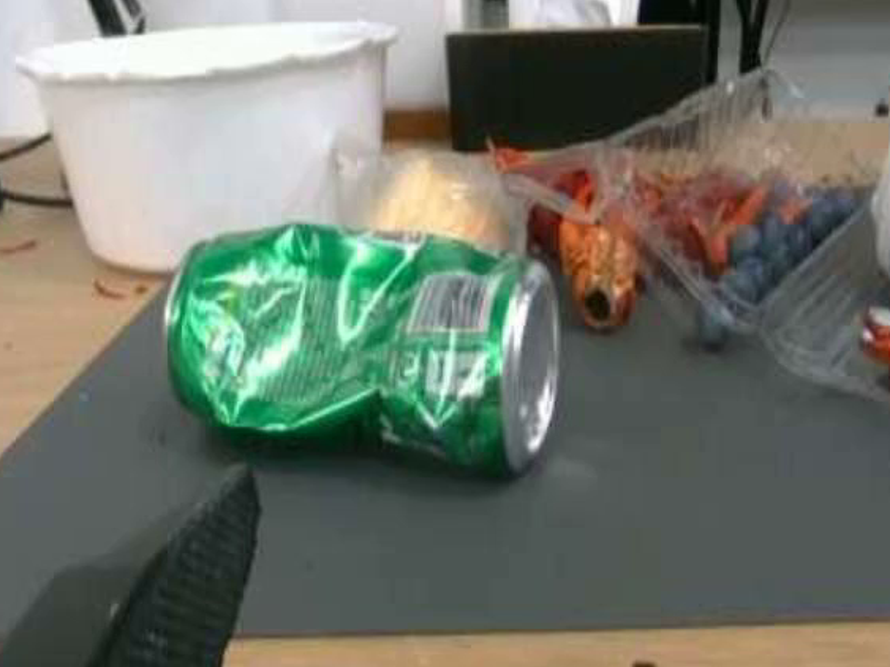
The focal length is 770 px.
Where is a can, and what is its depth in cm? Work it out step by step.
Location: (367, 343)
Edge pixels: (167, 308), (558, 370)
Apparent size = √((558 − 167)² + (370 − 308)²) = 396 px
Actual size ≈ 14.5 cm
Distance from the camera = focal length × actual size / apparent size = 770 × 14.5 / 396 = 28.2 cm
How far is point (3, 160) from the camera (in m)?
0.694
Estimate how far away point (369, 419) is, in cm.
27.2
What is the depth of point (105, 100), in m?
0.401
